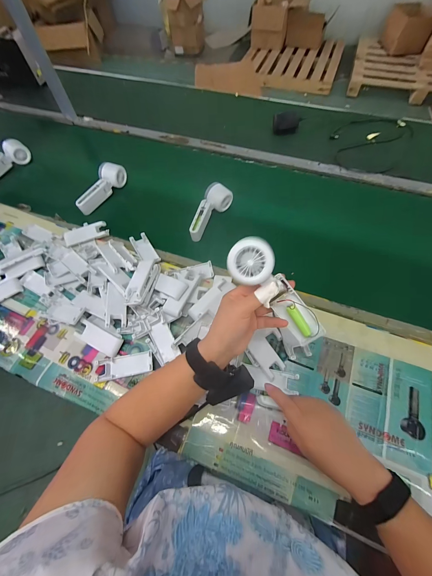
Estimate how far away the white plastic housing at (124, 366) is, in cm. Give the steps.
Edge pixels: (95, 372), (152, 361)
Real size ≈ 11.0 cm
Size in the image = √((152 − 95)² + (372 − 361)²) = 58 px
Focal length ≈ 240 px
Depth = focal length × real size ÷ size in the image = 240 × 11.0 ÷ 58 = 45.5 cm
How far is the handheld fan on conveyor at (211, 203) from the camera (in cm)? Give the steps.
Edge pixels: (223, 185), (195, 242)
Real size ≈ 15.9 cm
Size in the image = √((223 − 195)² + (242 − 185)²) = 64 px
Depth = focal length × real size ÷ size in the image = 240 × 15.9 ÷ 64 = 59.6 cm
